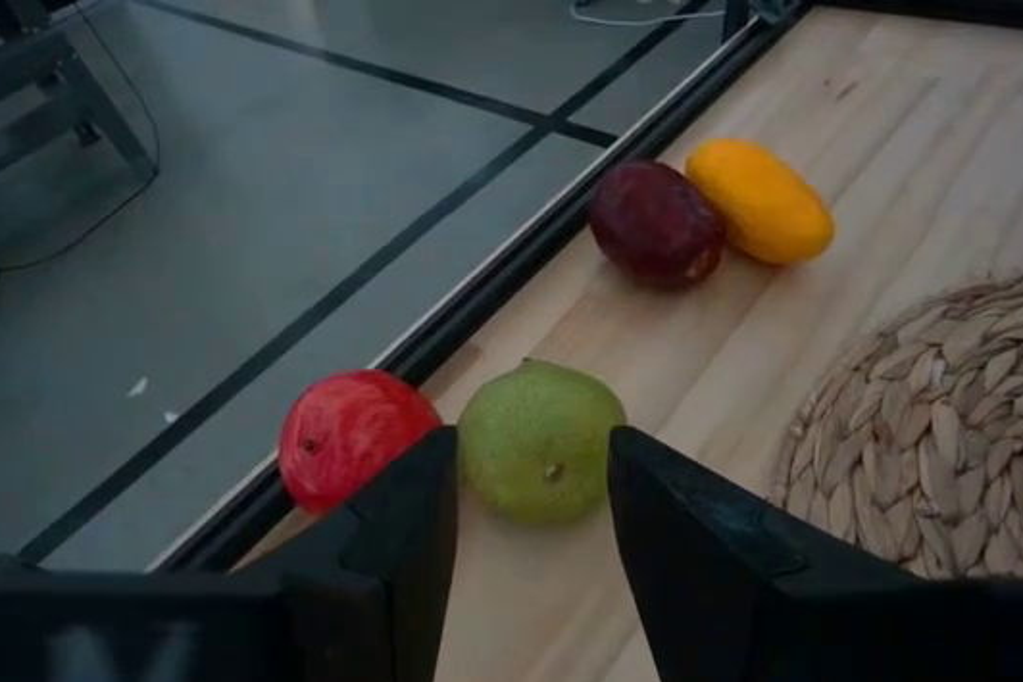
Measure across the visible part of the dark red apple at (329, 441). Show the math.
Real size ≈ 7.1 cm
Edges: (283, 479), (402, 383)
Apparent size = √((402 − 283)² + (479 − 383)²) = 153 px
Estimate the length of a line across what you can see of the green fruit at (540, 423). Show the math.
Real size ≈ 7.3 cm
Edges: (515, 520), (556, 366)
Apparent size = √((556 − 515)² + (520 − 366)²) = 159 px
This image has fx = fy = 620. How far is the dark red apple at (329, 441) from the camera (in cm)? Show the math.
Depth = focal length × real size / apparent size = 620 × 7.1 / 153 = 28.8 cm
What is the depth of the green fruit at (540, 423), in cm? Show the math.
Depth = focal length × real size / apparent size = 620 × 7.3 / 159 = 28.5 cm
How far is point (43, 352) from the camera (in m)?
1.766
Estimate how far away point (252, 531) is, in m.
0.331
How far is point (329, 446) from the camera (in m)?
0.277
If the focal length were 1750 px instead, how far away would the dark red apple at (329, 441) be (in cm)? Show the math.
Depth = focal length × real size / apparent size = 1750 × 7.1 / 153 = 81.2 cm
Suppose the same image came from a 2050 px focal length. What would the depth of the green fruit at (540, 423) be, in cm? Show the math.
Depth = focal length × real size / apparent size = 2050 × 7.3 / 159 = 94.1 cm
